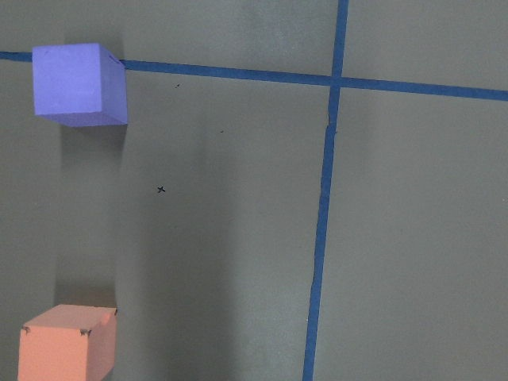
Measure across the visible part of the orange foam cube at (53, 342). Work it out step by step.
Actual size ≈ 8.6 cm
Opposite edges: (19, 342), (115, 342)
Apparent size = 115 − 19 = 96 px
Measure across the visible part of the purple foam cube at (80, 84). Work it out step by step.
Actual size ≈ 8.1 cm
Opposite edges: (32, 87), (125, 83)
Apparent size = √((125 − 32)² + (87 − 83)²) = 93 px
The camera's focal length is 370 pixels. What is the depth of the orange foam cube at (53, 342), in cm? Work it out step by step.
Depth = focal length × actual size ÷ apparent size = 370 × 8.6 ÷ 96 = 33.1 cm
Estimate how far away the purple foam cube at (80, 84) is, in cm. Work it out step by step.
Depth = focal length × actual size ÷ apparent size = 370 × 8.1 ÷ 93 = 32.2 cm
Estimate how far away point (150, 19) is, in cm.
37.4
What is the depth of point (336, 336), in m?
0.369
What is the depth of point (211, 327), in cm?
37.1
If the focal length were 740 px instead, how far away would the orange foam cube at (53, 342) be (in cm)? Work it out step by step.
Depth = focal length × actual size ÷ apparent size = 740 × 8.6 ÷ 96 = 66.3 cm
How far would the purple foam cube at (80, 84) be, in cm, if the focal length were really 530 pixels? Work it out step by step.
Depth = focal length × actual size ÷ apparent size = 530 × 8.1 ÷ 93 = 46.2 cm
